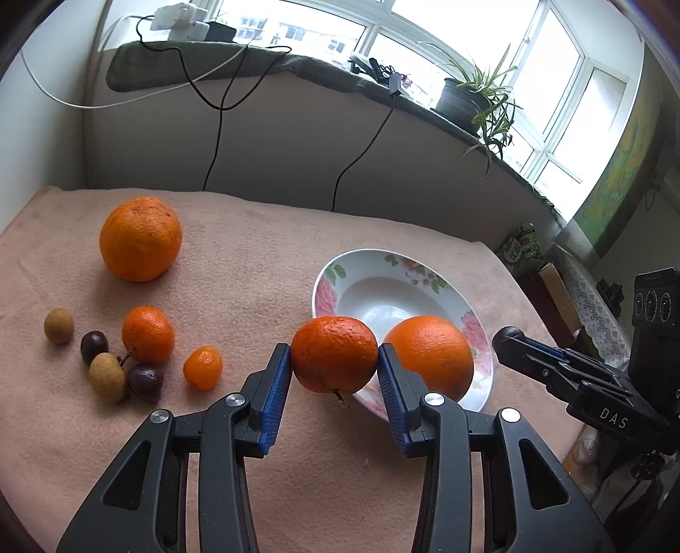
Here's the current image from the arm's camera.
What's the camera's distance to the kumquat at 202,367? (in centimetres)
Maybe 13.1 cm.
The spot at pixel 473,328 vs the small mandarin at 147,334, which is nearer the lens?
Should be the small mandarin at 147,334.
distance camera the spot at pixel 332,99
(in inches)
The depth is 13.4 in.
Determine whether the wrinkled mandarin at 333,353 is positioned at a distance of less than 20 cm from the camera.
Yep
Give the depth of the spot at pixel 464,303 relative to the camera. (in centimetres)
It's roughly 25.1 cm from the lens.
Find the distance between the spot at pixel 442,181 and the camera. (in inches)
Close to 20.4 in.
